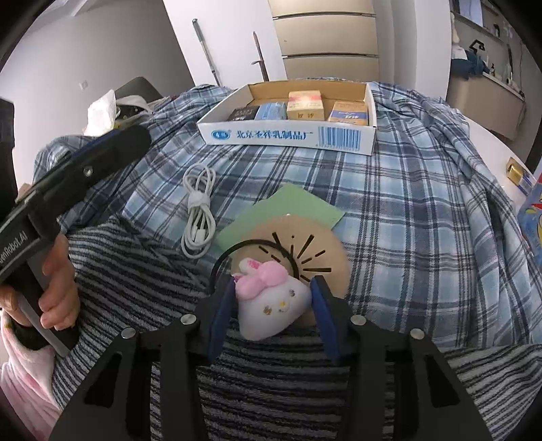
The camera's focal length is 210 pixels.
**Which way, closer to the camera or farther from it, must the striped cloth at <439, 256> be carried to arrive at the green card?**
Farther.

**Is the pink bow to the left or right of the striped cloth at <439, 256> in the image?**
Left.

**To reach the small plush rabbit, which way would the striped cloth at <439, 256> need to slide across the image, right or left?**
Left.

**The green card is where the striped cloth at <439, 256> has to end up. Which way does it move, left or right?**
Left.

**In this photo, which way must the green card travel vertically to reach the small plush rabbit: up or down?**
Down.

